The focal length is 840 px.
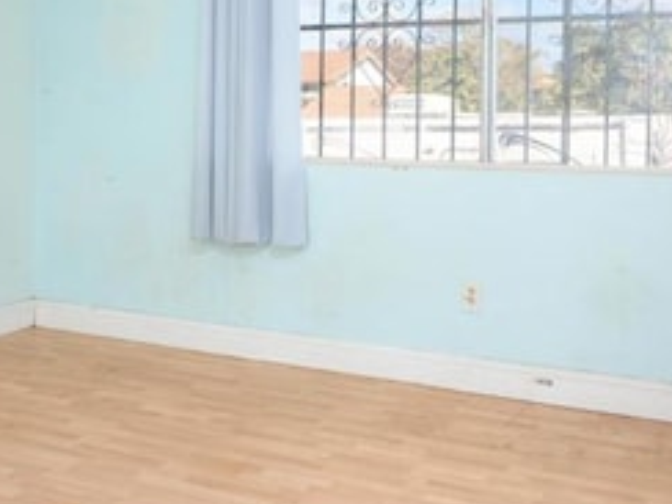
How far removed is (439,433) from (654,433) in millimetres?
720

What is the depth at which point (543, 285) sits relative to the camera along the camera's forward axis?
323 cm

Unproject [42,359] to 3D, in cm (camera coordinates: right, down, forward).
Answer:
(-128, 45, 371)

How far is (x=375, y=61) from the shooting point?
349 cm

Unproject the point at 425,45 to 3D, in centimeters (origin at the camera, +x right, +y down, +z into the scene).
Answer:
(36, -86, 336)

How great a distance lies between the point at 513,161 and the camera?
326 cm

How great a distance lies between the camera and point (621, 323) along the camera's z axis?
314 centimetres

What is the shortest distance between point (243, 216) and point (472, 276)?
98 centimetres

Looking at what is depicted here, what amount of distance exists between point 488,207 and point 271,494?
1.40 m

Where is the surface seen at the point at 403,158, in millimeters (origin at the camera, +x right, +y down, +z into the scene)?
(274, -402, 3471)

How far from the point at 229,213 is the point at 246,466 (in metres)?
1.27

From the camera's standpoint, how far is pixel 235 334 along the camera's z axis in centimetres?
381

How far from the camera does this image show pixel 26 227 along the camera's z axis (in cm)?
419

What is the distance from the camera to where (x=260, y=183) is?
3561 millimetres

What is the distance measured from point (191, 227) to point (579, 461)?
188 centimetres

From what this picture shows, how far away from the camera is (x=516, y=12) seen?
10.4 feet

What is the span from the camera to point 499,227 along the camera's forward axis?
327 cm
